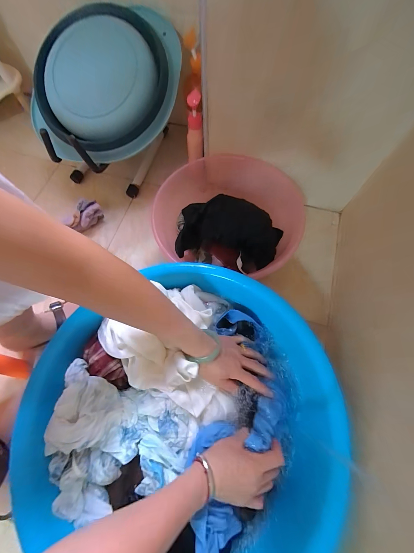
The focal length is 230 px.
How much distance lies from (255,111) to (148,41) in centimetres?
30.4

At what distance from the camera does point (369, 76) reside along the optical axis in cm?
40.0

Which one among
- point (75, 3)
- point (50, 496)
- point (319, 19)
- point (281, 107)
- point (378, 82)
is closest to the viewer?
point (319, 19)

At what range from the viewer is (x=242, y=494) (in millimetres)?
325

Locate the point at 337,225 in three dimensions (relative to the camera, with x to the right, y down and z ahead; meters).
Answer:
(0.375, -0.146, 0.659)

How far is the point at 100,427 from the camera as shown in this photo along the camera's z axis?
36.0cm

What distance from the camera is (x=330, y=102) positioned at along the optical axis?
45.1 centimetres

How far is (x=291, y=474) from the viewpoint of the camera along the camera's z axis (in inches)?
15.28

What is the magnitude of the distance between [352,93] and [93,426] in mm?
732

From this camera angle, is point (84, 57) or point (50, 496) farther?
point (84, 57)

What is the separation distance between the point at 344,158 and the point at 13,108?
3.524 feet

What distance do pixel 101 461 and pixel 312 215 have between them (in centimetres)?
73.9

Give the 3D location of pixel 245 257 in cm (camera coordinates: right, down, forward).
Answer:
(9.8, -4.7, 57.7)

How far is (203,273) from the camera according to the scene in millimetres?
443

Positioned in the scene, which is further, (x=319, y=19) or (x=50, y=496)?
(x=50, y=496)

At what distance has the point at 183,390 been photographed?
0.392m

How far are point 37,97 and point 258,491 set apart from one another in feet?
2.974

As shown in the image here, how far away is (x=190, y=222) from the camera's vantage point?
0.538m

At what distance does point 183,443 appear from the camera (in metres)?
0.372

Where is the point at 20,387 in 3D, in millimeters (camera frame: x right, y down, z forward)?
(-440, 260, 540)

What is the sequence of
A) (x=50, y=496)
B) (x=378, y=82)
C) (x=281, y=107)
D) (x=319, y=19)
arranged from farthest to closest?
(x=281, y=107)
(x=378, y=82)
(x=50, y=496)
(x=319, y=19)

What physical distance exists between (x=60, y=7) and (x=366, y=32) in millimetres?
835

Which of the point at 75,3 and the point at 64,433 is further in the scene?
the point at 75,3
